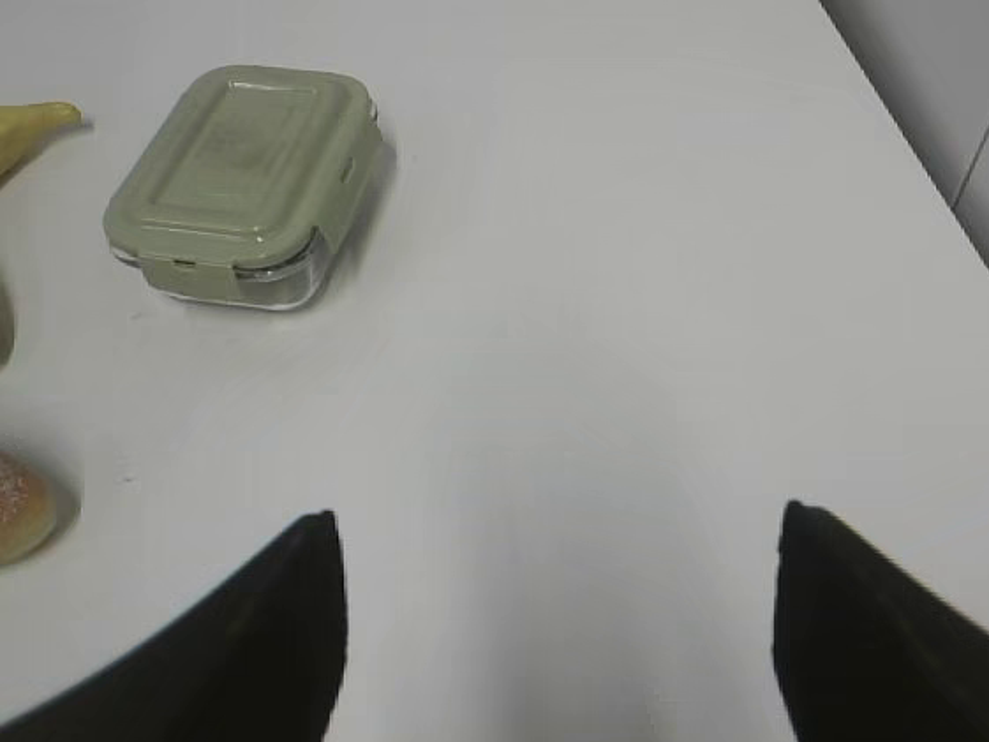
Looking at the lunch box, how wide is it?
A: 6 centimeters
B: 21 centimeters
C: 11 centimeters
C
